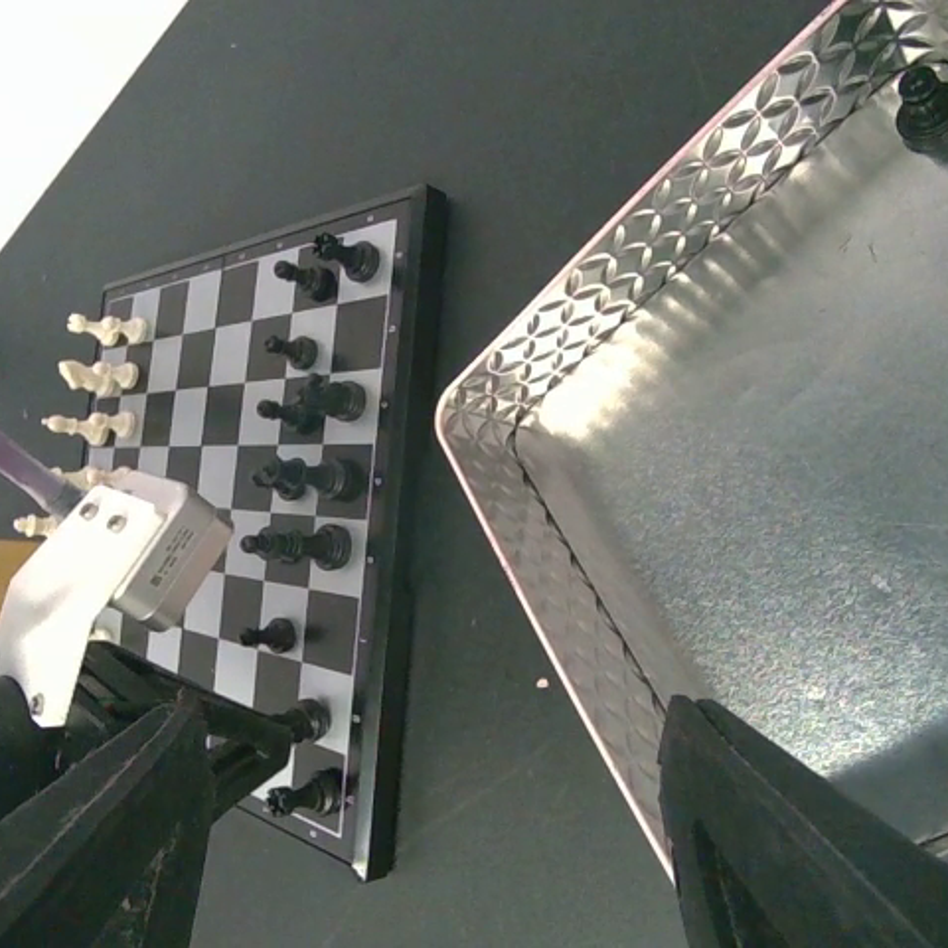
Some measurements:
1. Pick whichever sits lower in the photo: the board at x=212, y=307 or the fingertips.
In the photo, the fingertips appear lower than the board at x=212, y=307.
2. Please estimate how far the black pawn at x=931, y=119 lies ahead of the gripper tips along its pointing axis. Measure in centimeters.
Looks like 15.4 centimeters.
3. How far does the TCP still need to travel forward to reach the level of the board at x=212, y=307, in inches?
About 13.3 inches.
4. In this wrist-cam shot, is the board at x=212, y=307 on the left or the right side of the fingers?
The board at x=212, y=307? left.
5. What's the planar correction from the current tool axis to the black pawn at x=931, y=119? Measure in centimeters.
To line the gripper up with the black pawn at x=931, y=119 in its own frame, it should move 13.1 centimeters to the right and 6.8 centimeters up.
